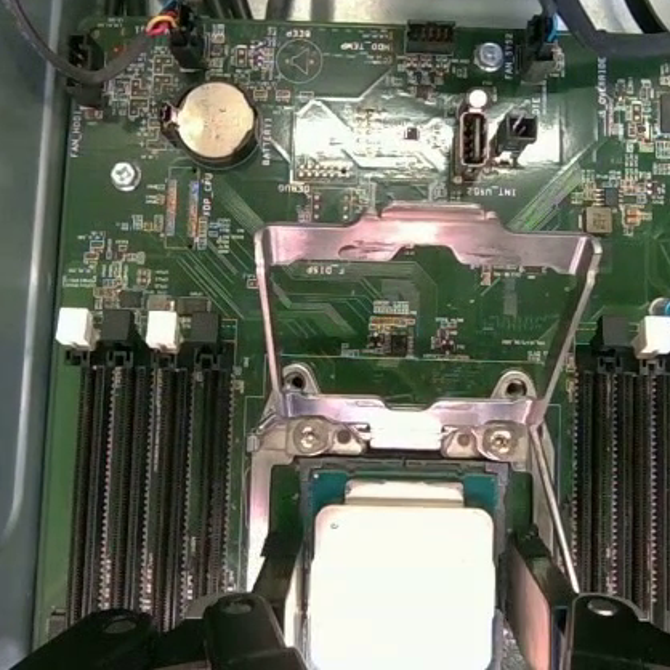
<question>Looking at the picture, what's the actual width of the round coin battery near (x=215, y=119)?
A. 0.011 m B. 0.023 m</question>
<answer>B</answer>
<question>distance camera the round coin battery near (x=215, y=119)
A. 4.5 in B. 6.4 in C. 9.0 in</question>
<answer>B</answer>
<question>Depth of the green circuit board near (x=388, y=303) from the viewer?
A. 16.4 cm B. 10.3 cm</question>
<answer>A</answer>
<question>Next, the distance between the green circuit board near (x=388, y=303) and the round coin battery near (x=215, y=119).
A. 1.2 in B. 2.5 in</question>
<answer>B</answer>
